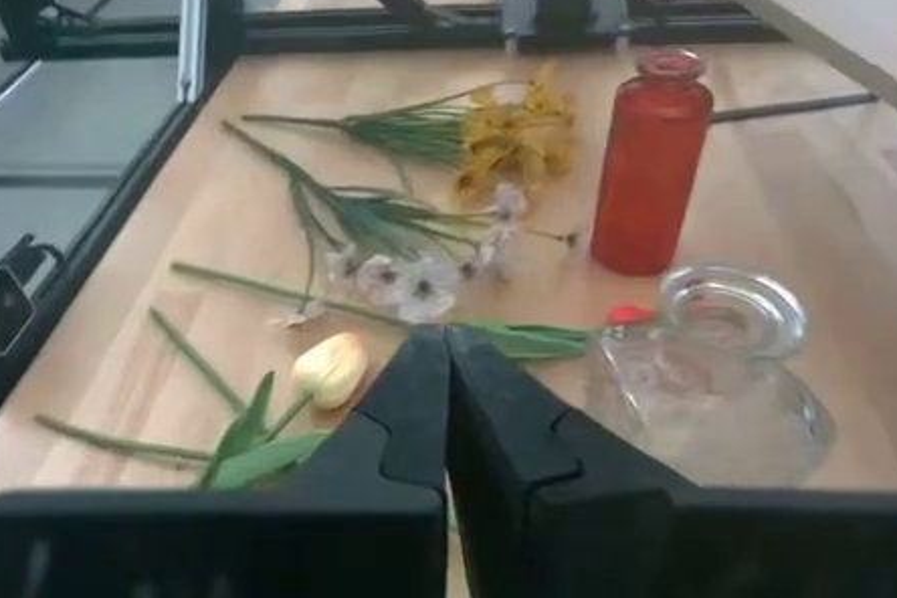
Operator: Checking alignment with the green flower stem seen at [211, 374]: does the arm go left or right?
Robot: left
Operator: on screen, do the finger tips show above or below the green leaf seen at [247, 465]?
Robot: above
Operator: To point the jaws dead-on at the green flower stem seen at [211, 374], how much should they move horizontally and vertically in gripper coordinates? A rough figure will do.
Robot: 0.10 m left, then 0.15 m down
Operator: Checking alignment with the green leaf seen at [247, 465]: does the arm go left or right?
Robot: left
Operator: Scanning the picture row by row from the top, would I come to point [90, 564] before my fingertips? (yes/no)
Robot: no
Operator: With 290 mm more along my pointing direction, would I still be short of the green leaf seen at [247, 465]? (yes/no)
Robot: no
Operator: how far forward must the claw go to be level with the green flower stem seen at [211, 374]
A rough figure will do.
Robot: 0.23 m
